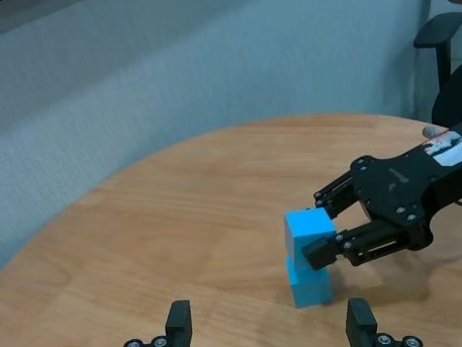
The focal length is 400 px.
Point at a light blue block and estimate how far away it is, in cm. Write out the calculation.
Position in the image: (310, 291)
Edges: (289, 283), (327, 276)
Span in pixels = sqrt((327 - 289)^2 + (283 - 276)^2) = 39 px
True span: about 2.9 cm
Distance = focal length * true span / span in pixels = 400 * 2.9 / 39 = 29.7 cm
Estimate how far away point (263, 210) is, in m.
0.42
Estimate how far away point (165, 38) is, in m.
0.57
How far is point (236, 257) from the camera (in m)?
0.38
